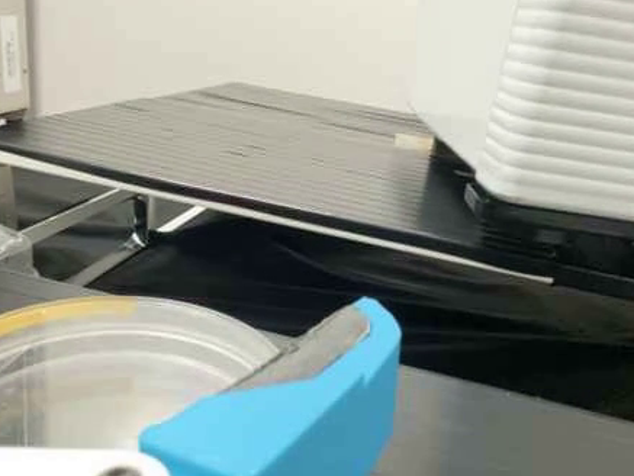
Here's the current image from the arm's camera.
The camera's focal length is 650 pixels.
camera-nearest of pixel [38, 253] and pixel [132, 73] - Pixel [38, 253].
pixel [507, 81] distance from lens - 30.8 cm.
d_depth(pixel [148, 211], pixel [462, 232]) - 33.3 cm.
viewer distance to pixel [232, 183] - 42.9 cm.
